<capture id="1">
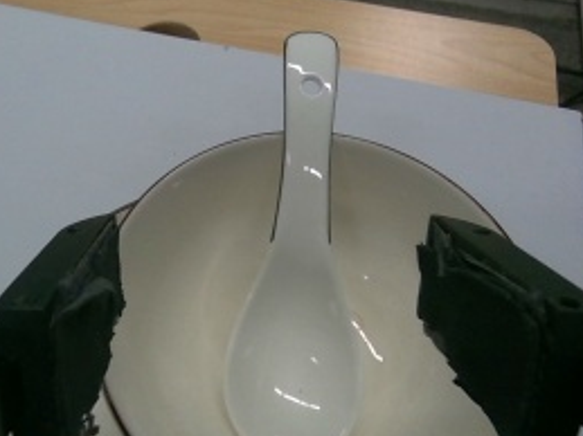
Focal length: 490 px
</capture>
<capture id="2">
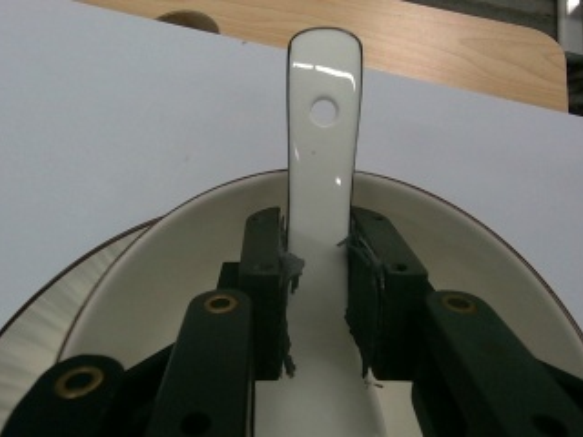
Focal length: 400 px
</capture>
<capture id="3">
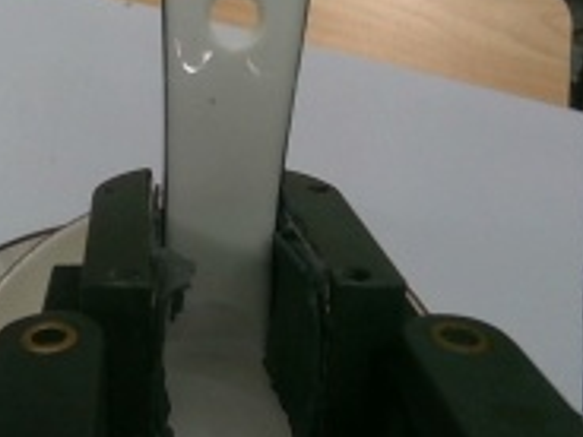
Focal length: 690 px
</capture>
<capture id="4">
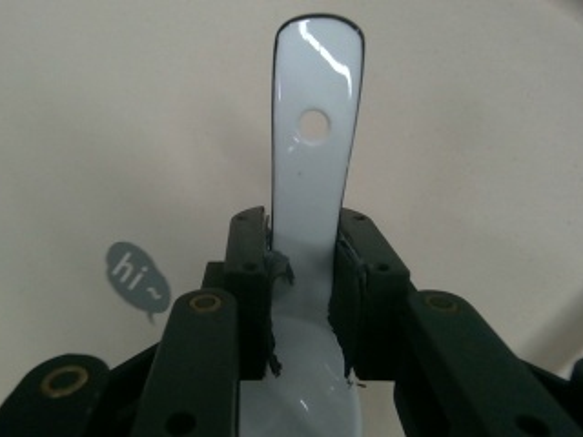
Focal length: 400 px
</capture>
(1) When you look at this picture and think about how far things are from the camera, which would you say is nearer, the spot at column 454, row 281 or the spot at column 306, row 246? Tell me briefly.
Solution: The spot at column 306, row 246.
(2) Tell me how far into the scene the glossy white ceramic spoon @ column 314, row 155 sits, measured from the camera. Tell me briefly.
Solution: About 85 millimeters from the camera.
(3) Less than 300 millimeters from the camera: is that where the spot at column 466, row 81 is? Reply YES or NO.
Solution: YES
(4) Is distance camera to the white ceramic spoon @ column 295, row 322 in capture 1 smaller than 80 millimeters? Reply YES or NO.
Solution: NO
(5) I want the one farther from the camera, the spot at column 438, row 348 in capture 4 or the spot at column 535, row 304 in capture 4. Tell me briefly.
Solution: Looks like the spot at column 535, row 304 in capture 4.
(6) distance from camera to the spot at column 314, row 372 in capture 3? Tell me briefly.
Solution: Estimated at 80 millimeters.
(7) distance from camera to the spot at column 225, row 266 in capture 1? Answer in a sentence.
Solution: That's 164 millimeters.
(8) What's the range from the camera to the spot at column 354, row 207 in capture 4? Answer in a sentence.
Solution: It's 140 millimeters away.
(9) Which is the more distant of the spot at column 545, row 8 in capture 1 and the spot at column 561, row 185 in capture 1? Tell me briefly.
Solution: The spot at column 545, row 8 in capture 1, by depth.
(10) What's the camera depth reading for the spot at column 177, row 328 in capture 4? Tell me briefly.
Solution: 64 millimeters.
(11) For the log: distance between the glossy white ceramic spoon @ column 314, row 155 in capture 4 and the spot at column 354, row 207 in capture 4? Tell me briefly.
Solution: About 58 millimeters, straight-line.
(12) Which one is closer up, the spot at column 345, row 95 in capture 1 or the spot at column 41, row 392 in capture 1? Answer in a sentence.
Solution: The closer one is the spot at column 41, row 392 in capture 1.
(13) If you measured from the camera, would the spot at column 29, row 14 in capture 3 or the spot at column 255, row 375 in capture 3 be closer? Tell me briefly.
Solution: the spot at column 255, row 375 in capture 3
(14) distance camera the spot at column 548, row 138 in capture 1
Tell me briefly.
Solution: Approximately 264 millimeters.
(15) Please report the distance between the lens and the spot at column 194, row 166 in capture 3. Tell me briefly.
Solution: 86 millimeters from the camera.
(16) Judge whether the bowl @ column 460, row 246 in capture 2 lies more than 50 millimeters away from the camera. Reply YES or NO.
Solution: YES
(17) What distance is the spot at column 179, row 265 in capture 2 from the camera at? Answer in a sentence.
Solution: It's about 89 millimeters away.
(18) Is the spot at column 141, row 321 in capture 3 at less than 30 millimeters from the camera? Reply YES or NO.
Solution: NO
